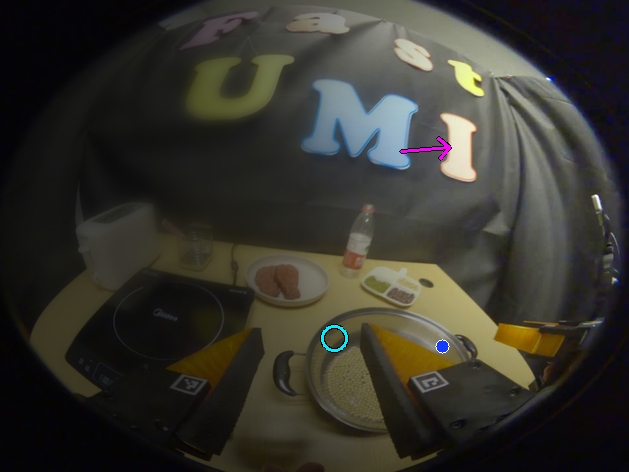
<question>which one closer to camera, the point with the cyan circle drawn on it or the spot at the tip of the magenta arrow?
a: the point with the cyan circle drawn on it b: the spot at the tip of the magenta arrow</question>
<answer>a</answer>
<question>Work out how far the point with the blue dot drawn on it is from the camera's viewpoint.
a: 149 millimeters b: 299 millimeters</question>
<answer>b</answer>
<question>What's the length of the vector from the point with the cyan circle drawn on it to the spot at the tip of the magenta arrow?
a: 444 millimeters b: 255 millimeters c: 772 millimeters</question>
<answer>c</answer>
